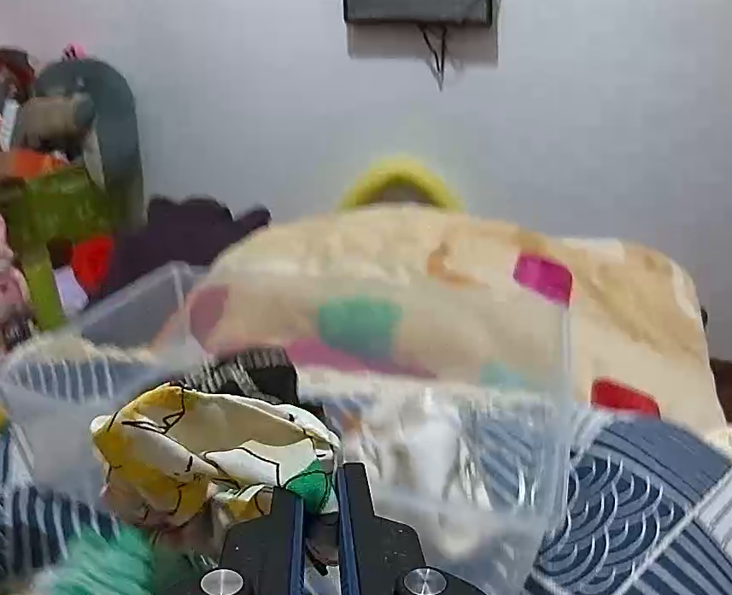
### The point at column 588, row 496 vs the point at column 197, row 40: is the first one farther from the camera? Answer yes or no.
No.

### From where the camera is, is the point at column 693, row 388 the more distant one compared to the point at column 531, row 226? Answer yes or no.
No.

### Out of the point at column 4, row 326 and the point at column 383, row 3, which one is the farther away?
The point at column 383, row 3.

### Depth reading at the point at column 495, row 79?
1.34 m.

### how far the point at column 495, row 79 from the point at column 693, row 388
1.05 m.

